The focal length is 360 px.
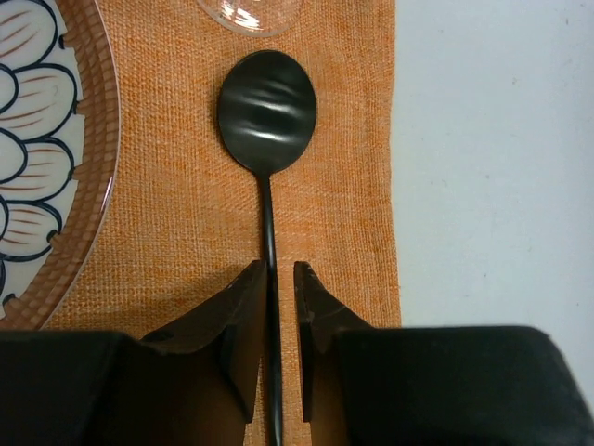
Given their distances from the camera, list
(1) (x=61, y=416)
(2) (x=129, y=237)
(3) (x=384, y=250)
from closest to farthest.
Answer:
(1) (x=61, y=416) → (2) (x=129, y=237) → (3) (x=384, y=250)

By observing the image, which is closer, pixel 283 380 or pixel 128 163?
pixel 128 163

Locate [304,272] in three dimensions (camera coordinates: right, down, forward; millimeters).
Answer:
(2, 15, 126)

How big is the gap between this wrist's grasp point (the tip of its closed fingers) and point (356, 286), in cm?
5.1

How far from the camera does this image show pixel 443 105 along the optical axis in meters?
0.248

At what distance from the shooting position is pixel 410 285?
8.79 inches

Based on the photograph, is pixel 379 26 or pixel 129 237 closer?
pixel 129 237

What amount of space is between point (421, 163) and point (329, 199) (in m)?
0.087

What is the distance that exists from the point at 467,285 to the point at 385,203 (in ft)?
0.344

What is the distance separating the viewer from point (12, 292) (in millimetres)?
105

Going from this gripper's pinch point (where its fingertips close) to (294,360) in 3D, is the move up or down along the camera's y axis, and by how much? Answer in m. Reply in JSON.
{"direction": "down", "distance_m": 0.045}

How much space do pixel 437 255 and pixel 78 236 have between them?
8.01 inches

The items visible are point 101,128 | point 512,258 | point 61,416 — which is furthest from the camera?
point 512,258

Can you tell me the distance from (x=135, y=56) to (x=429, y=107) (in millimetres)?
181

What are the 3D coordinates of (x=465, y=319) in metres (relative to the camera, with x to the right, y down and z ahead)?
(0.113, 0.062, 0.247)

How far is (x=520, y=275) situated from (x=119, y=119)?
293 mm

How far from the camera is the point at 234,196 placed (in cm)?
15.9

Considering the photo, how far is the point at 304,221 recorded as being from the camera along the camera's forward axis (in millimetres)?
175

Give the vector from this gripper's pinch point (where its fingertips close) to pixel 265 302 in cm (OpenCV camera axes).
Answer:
(-0.9, 1.6, 0.8)

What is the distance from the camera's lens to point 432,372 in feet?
0.104

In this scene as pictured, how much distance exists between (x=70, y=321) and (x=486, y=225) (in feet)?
0.852

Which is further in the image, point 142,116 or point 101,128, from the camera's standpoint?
point 142,116

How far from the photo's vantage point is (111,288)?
13.3cm

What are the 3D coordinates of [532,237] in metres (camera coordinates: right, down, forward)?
(0.189, 0.007, 0.292)

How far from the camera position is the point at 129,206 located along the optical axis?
138 millimetres

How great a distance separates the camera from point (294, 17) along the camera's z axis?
0.587 ft

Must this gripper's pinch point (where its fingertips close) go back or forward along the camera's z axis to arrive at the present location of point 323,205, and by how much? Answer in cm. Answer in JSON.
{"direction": "forward", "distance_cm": 3.1}
